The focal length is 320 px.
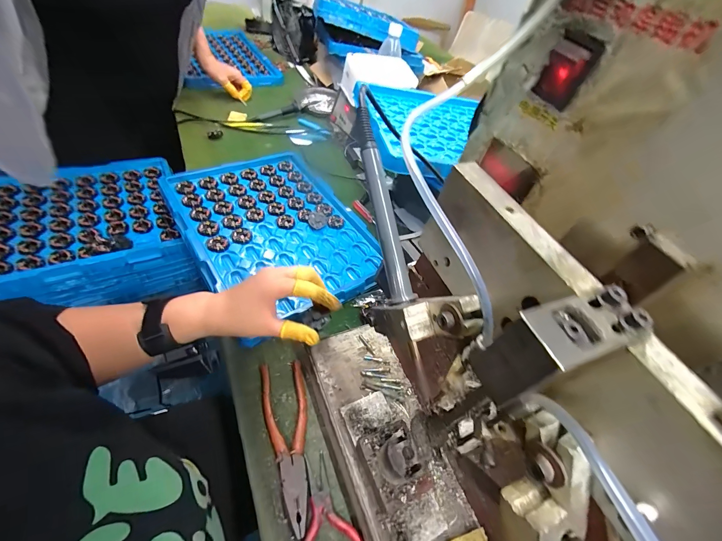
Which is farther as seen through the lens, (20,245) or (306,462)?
(20,245)

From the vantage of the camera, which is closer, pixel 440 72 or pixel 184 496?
pixel 184 496

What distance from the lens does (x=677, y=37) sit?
12.8 cm

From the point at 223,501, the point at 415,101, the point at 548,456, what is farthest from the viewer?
the point at 415,101

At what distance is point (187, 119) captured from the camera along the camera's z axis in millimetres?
740

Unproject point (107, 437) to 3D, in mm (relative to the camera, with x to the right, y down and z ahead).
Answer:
(-195, 129, 243)

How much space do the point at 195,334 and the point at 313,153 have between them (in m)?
0.540

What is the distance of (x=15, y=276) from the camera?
473 mm

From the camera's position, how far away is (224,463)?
1.711ft

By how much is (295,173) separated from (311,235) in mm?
181

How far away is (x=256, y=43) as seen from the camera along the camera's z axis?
1.165 meters

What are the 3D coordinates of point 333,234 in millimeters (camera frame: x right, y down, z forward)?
(-48, -64, 562)

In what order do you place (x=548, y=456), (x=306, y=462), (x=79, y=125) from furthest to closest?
(x=79, y=125), (x=306, y=462), (x=548, y=456)

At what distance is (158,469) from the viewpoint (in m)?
0.268

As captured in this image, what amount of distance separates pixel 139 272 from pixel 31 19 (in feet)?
1.207

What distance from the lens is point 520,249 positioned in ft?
0.455

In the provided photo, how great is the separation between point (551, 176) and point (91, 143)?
1.288 meters

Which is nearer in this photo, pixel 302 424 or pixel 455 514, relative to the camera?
pixel 455 514

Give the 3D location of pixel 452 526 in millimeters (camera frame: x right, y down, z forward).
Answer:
(82, 230, 283)

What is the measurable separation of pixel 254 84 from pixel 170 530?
1.014m

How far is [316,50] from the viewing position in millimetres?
1076

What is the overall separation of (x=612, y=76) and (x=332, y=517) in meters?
0.395

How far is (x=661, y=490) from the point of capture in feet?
0.370
